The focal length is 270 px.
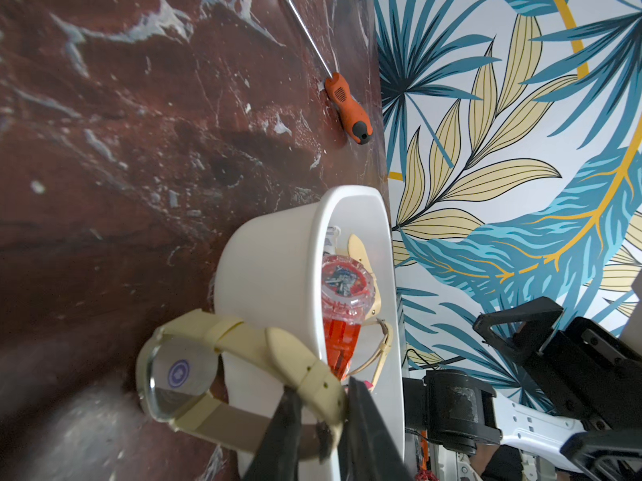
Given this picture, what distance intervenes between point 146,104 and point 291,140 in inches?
4.72

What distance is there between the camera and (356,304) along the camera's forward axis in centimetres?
13.3

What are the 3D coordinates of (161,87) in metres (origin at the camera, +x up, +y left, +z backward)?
(0.062, 0.069, -0.117)

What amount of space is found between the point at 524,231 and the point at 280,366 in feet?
2.181

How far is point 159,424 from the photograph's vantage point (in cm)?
11.0

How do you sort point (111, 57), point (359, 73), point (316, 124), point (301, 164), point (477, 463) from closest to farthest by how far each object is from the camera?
point (111, 57) → point (301, 164) → point (316, 124) → point (477, 463) → point (359, 73)

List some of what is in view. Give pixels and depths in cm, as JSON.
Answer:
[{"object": "cream-strapped watch", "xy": [179, 375], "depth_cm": 11.2}]

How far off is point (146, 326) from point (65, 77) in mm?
84

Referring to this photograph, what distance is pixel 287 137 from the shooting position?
0.214 meters

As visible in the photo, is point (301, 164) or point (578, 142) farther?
point (578, 142)

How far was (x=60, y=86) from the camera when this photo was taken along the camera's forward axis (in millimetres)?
86

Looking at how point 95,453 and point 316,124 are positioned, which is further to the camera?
point 316,124

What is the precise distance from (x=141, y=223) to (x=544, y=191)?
0.693 meters

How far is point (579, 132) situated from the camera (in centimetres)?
50.9

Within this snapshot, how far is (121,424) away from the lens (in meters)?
0.097

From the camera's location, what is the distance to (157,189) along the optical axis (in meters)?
0.113

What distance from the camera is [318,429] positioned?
0.088 metres

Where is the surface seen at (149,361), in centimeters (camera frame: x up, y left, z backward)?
(-4.3, 6.5, -10.3)
